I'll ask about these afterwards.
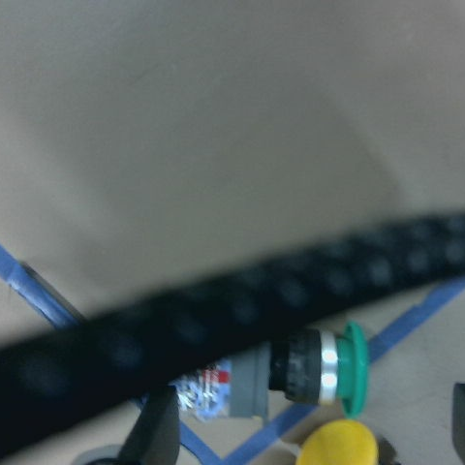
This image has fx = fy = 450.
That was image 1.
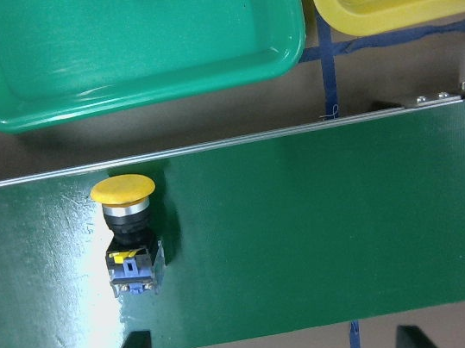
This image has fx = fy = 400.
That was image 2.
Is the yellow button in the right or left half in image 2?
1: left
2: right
1
